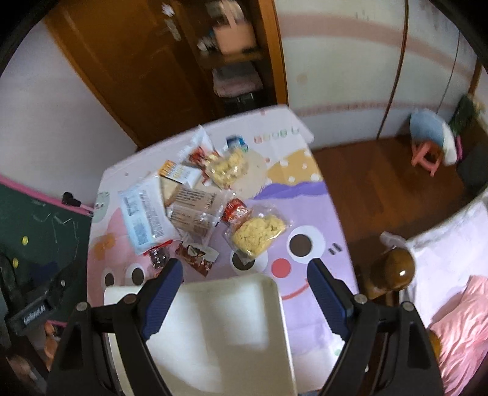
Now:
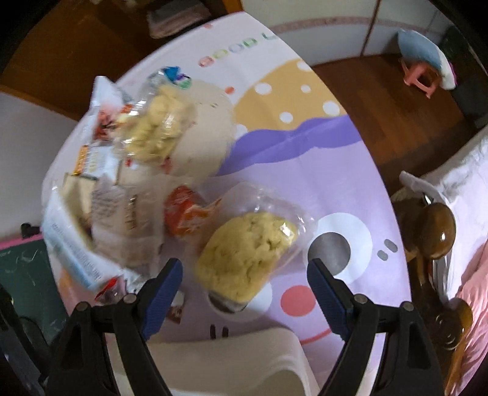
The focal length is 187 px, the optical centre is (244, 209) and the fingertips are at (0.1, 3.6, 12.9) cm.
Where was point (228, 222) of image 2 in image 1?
[254, 218]
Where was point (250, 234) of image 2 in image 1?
[264, 222]
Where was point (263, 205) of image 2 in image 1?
[271, 214]
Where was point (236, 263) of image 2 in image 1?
[255, 233]
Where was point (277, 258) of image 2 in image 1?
[274, 235]
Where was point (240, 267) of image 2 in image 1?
[256, 235]
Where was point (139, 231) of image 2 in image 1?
[211, 211]
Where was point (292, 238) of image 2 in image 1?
[282, 228]
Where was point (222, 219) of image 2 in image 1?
[252, 216]
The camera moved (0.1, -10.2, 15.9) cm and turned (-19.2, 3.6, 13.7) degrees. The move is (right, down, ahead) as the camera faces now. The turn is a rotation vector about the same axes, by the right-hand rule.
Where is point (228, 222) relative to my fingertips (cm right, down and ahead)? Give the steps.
In image 1: (254, 218)
Lens distortion: small
With the camera's turn undone = (254, 218) rotated by (19.2, -3.6, -13.7) degrees = (237, 153)
Parallax in y = 153 - 222 = -69 px
Pixels from centre = 153 - 209 = -56 px
Depth = (focal length * move down - pixels from centre * move ahead) / parallax = (187 * (-10.2) - (-56) * 15.9) / (-69) = (-1907.4 - (-890.4)) / (-69) = -1017 / (-69) = 14.7 cm
Right of the camera = (x - centre x) * depth / focal length = (228 - 244) * 14.7 / 187 = -1.3 cm
Down from the camera = (y - centre y) * depth / focal length = (222 - 209) * 14.7 / 187 = 1.0 cm
Offset = (right, down, depth) - fingertips = (-1.3, 1.0, 14.7) - (0.1, 3.6, 12.9) = (-1.4, -2.6, 1.8) cm
Between the fingers? no
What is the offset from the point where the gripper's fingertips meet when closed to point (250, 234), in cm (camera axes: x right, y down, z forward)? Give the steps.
In image 1: (264, 222)
Lens distortion: small
With the camera's turn undone = (264, 222) rotated by (19.2, -3.6, -13.7) degrees = (248, 155)
Parallax in y = 155 - 234 = -79 px
Pixels from centre = 155 - 209 = -54 px
Depth = (focal length * move down - pixels from centre * move ahead) / parallax = (187 * (-10.2) - (-54) * 15.9) / (-79) = (-1907.4 - (-858.6)) / (-79) = -1048.8 / (-79) = 13.3 cm
Right of the camera = (x - centre x) * depth / focal length = (250 - 244) * 13.3 / 187 = 0.4 cm
Down from the camera = (y - centre y) * depth / focal length = (234 - 209) * 13.3 / 187 = 1.8 cm
Offset = (right, down, depth) - fingertips = (0.4, 1.8, 13.3) - (0.1, 3.6, 12.9) = (0.3, -1.8, 0.4) cm
Between the fingers? maybe
